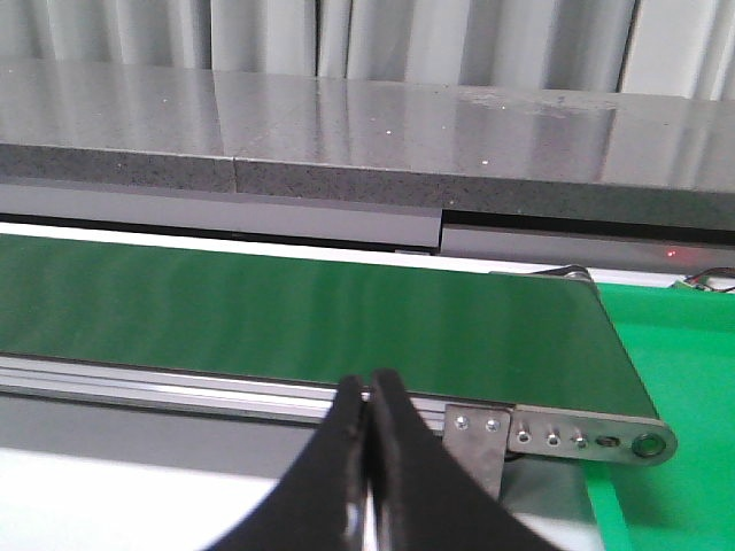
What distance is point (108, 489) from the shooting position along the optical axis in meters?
0.325

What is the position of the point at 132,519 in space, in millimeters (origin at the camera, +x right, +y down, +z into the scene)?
(-125, 139, 308)

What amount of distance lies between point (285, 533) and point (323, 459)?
0.057 ft

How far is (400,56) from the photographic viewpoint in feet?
3.967

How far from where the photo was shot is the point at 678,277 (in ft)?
1.934

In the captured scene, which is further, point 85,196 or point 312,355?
point 85,196

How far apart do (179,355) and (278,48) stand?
1026 millimetres

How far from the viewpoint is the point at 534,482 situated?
338mm

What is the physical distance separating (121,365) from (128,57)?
1112 millimetres

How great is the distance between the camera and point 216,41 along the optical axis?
1.223 metres

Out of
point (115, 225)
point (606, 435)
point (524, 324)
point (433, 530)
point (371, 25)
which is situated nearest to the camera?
point (433, 530)

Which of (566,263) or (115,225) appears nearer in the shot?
(566,263)

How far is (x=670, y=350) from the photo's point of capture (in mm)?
464

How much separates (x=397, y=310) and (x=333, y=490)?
30.5cm

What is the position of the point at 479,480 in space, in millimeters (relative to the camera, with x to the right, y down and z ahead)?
(63, 120, 313)

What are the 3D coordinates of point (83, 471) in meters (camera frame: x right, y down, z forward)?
(-0.165, 0.123, 0.336)

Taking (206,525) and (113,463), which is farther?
(113,463)

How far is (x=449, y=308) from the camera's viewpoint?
380 millimetres

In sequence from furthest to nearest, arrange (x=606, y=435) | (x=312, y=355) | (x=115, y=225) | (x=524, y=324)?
1. (x=115, y=225)
2. (x=524, y=324)
3. (x=312, y=355)
4. (x=606, y=435)

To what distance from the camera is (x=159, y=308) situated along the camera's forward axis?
369 millimetres

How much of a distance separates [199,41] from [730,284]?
3.619 feet

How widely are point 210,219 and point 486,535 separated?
0.606m

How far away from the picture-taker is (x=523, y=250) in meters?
0.614
